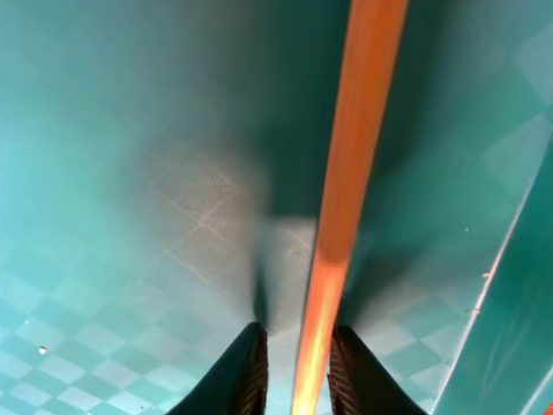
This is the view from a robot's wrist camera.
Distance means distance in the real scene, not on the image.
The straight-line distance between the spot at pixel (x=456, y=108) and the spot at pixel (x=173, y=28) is 49 millimeters.
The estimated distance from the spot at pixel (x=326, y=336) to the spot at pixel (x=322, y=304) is 12 millimeters.
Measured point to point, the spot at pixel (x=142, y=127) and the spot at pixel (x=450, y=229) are 64 millimeters apart.
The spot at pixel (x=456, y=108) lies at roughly 62 millimeters from the camera.
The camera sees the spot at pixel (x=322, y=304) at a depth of 85 millimeters.
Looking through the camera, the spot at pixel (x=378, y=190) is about 73 millimeters away.
